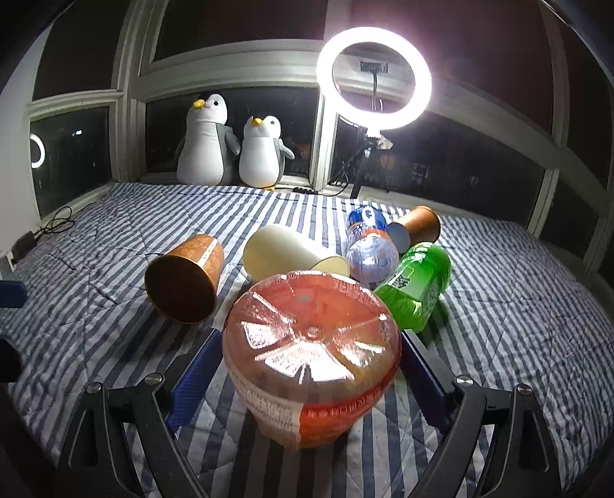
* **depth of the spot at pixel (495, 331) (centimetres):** 22.5
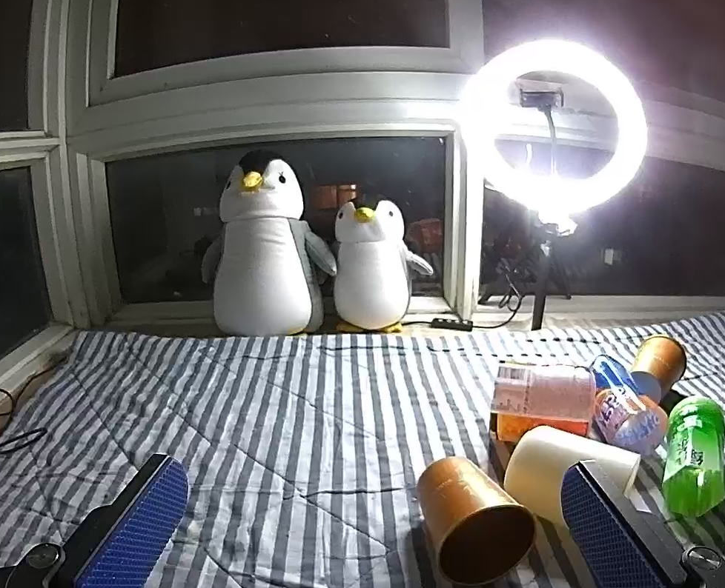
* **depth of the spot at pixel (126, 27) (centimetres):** 64.7
